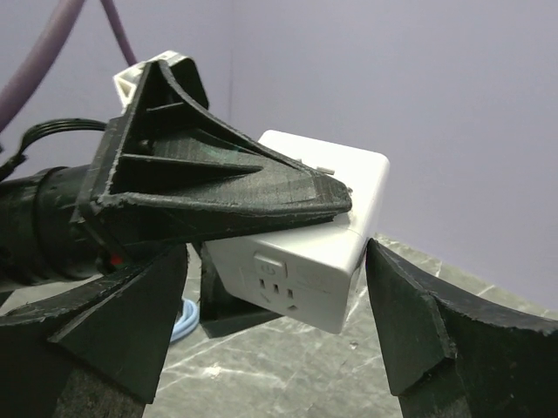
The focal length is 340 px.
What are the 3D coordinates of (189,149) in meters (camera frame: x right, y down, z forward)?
(-0.039, -0.024, 0.140)

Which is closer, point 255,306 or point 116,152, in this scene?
point 116,152

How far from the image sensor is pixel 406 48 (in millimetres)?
565

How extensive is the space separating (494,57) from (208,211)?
21.80 inches

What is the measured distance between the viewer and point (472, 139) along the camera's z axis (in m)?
0.549

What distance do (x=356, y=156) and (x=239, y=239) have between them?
5.9 centimetres

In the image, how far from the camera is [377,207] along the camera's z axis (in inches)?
5.27

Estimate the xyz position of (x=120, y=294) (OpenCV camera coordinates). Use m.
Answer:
(-0.045, 0.024, 0.093)

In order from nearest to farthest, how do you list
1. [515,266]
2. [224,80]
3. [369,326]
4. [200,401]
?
[200,401] → [369,326] → [515,266] → [224,80]

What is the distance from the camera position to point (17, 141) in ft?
1.764

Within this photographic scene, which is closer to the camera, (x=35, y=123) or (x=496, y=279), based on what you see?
(x=35, y=123)

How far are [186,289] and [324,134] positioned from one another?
416 millimetres

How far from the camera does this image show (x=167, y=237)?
0.379ft

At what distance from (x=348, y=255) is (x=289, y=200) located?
0.027m

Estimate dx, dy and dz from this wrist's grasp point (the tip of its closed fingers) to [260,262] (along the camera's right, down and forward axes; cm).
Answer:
(-0.4, 0.2, -2.0)

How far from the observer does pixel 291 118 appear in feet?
2.487

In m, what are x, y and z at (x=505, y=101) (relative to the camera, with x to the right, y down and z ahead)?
(0.327, -0.157, 0.505)

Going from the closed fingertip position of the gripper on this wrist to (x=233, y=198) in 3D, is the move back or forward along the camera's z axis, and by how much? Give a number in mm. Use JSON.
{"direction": "back", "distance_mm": 29}

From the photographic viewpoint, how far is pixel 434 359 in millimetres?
76

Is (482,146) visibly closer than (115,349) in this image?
No

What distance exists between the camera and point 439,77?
1.800 feet

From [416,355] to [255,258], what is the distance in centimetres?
6.3

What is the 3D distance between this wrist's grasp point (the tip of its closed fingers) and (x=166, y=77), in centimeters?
9.2

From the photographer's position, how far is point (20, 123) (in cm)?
53.2

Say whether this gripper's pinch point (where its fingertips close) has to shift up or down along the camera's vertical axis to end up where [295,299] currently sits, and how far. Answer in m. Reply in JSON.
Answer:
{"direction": "down", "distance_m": 0.019}

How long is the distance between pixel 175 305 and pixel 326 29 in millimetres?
642

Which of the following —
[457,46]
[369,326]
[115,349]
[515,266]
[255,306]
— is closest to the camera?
[115,349]
